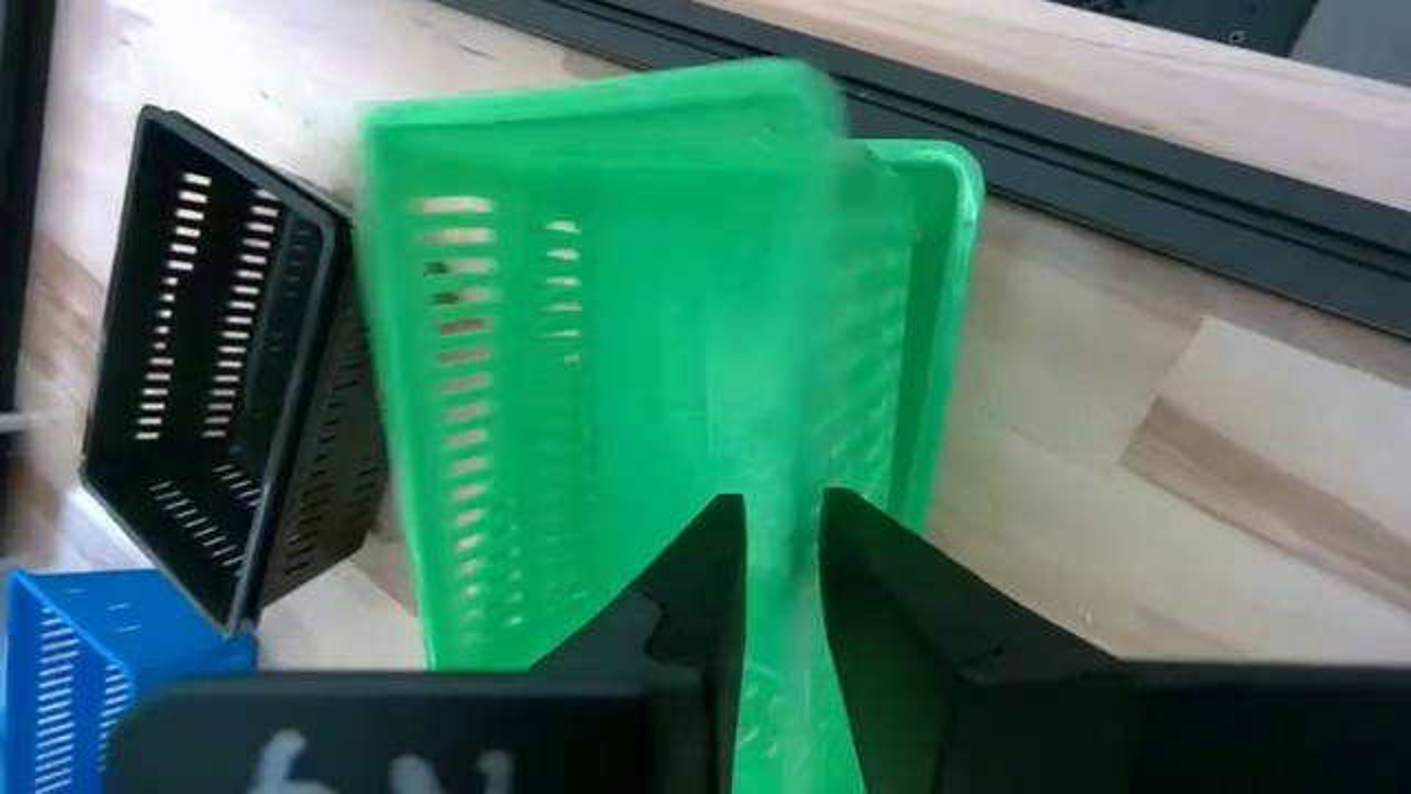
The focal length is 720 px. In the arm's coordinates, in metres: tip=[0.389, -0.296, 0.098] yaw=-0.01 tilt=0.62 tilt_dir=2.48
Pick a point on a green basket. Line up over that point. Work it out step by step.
Green basket: at (596, 329)
Going straight down, the gripper lands at: (884, 485)
Gap right in the image ≈ -0.080 m
Gap up in the image ≈ 0.038 m
Image right, in the arm's axes = (cos(yaw), sin(yaw)) = (cos(-0.01), sin(-0.01)) = (1.000, -0.010)
Image up, in the arm's axes = (-sin(yaw), cos(yaw)) = (0.010, 1.000)
Move = gap right × image right + gap up × image up = -0.080 × (1.000, -0.010) + 0.038 × (0.010, 1.000) = (-0.080, 0.039) m
Goal = tip + move = (0.389, -0.296) + (-0.080, 0.039) = (0.309, -0.257) m
Distance to move = √((-0.080)² + 0.039²) = 0.089 m
Lined up before moving (within 0.02 m)? 0.089 ≥ 0.02, so no
